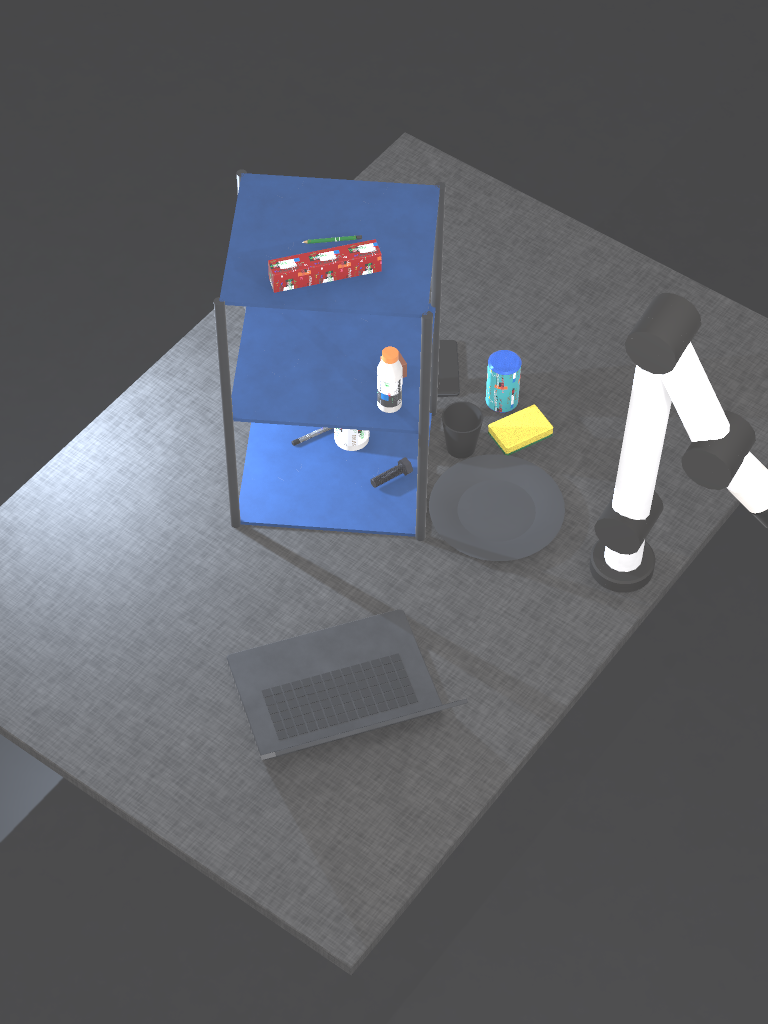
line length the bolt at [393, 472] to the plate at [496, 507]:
0.2 m.
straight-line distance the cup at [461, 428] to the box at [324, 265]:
0.7 m.
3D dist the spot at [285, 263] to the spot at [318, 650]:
0.7 m.
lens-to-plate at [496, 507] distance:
4.4 m.
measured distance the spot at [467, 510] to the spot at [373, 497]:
0.2 m.
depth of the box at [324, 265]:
3.9 m.
